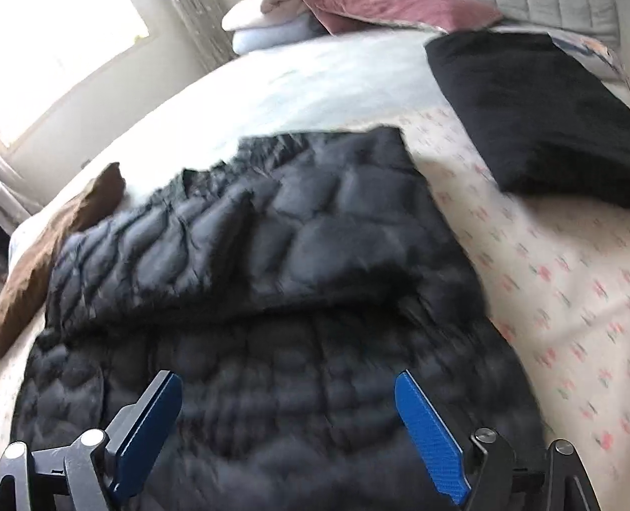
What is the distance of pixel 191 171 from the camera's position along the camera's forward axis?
1.675 feet

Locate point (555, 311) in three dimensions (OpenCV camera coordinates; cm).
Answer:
(19.8, 3.8, 19.5)

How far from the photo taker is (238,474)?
0.16 metres

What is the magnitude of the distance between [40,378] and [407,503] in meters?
0.46

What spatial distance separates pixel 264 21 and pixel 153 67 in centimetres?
125.5

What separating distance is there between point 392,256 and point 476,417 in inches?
4.93

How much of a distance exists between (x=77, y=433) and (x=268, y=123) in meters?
0.60

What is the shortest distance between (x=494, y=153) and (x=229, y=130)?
1.761ft

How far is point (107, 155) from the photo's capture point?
3.305 feet

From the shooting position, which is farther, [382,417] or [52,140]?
[52,140]

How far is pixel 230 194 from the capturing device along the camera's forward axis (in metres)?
0.33

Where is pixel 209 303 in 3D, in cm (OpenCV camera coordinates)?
(-9.1, 4.0, 25.5)

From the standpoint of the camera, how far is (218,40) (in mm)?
1914

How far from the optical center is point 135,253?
0.30 meters

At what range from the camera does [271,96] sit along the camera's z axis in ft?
2.31

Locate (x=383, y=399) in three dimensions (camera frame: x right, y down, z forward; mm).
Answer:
(45, 90, 179)

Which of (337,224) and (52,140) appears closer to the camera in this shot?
(337,224)

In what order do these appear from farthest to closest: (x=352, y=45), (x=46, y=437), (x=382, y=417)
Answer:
(x=352, y=45), (x=46, y=437), (x=382, y=417)

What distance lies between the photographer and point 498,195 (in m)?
0.29

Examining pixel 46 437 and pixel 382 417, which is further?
pixel 46 437

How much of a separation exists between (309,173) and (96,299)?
0.915ft

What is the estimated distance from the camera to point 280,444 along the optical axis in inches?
6.91

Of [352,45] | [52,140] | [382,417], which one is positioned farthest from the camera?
[52,140]
